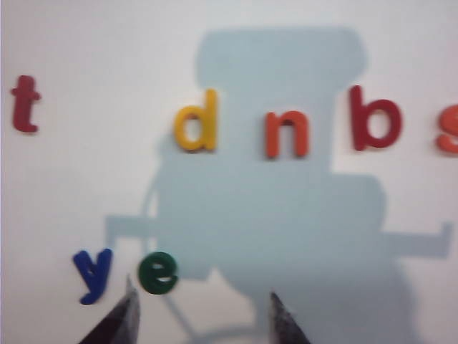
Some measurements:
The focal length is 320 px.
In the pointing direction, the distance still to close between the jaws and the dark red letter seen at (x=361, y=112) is 4 in.
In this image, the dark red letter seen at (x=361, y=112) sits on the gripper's right.
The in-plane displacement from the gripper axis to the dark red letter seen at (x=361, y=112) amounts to 3 in right and 1 in up.
